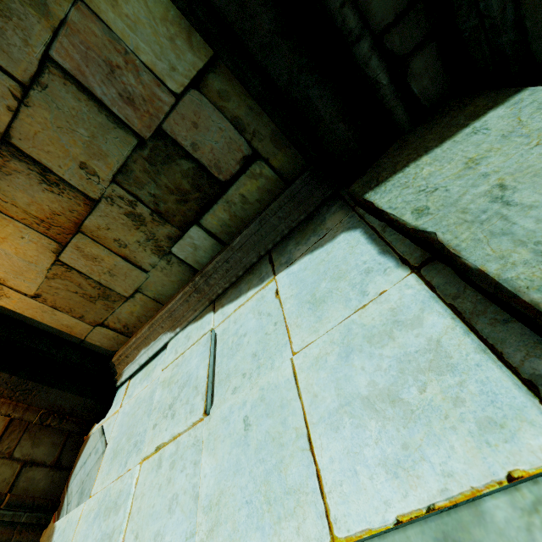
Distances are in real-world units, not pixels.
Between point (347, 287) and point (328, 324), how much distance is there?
0.25m

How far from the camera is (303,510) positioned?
3.48 ft

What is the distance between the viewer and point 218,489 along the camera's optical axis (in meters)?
1.40

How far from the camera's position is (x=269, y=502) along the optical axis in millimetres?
1174

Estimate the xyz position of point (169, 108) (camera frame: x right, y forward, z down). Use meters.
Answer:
(-0.77, 2.05, -1.23)

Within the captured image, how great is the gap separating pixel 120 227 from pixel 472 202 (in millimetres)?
2638

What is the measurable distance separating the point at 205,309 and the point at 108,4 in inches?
93.6

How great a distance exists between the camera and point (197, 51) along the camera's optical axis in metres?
1.88

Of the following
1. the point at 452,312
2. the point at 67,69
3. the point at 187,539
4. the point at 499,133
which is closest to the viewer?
the point at 452,312

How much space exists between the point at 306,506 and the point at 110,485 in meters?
1.98

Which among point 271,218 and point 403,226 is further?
point 271,218

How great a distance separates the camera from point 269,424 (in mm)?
1408

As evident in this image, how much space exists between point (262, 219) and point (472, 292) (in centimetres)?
179

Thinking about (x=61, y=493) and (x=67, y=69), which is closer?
(x=67, y=69)

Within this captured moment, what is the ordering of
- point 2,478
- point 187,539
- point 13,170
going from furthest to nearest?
point 2,478 > point 13,170 > point 187,539

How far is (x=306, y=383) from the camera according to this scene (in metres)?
1.39

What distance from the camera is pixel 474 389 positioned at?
2.95ft

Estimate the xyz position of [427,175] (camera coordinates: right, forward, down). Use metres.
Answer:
(0.81, 1.40, -0.49)

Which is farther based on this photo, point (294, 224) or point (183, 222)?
point (183, 222)

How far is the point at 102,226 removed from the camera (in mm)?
2494

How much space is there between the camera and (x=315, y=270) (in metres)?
1.90

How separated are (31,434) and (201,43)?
4.11m

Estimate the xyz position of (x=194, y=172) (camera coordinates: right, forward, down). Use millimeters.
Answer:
(-658, 2328, -848)
